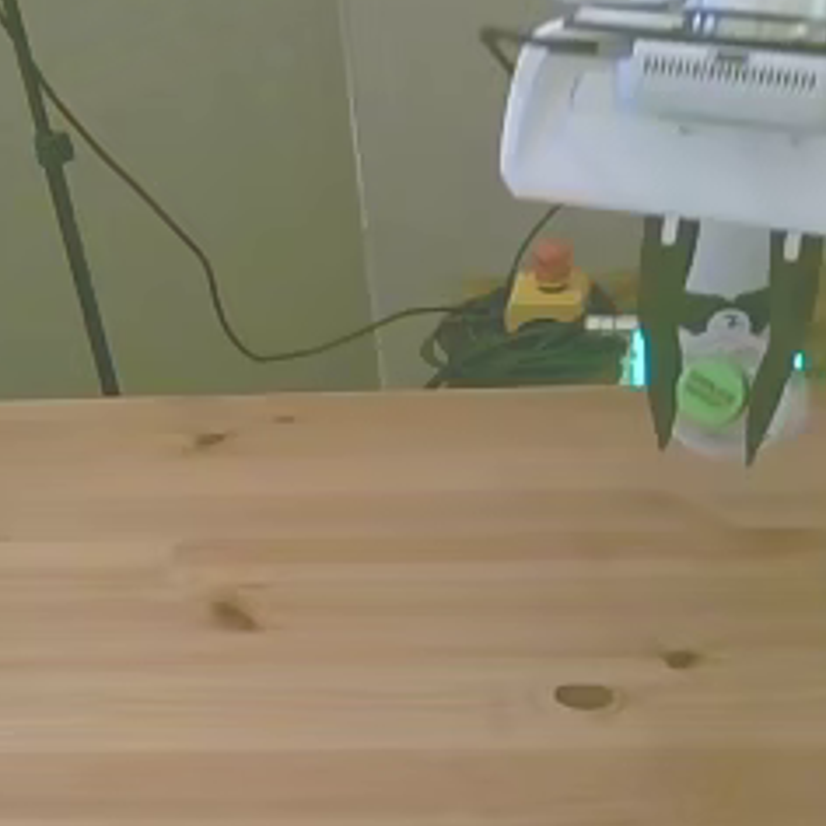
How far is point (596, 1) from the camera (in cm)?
54.3
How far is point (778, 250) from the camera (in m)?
0.558
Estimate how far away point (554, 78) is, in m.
0.564
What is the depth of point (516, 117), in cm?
57.0
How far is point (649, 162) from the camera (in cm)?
56.0
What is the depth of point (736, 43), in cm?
52.6
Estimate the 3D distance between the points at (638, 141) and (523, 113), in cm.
5.1
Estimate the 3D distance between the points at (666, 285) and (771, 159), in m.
0.067
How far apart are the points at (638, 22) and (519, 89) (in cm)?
5.7
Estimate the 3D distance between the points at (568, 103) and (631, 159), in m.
0.035
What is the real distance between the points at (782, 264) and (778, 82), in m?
0.072
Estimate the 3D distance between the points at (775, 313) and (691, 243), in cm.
4.6
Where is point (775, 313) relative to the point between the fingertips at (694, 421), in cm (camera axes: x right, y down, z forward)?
2.9, -4.3, -3.2
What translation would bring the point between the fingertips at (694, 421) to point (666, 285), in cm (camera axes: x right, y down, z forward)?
-1.5, -5.7, -2.1
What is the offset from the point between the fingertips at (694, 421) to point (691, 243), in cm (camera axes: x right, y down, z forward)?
-0.5, -7.3, -2.8
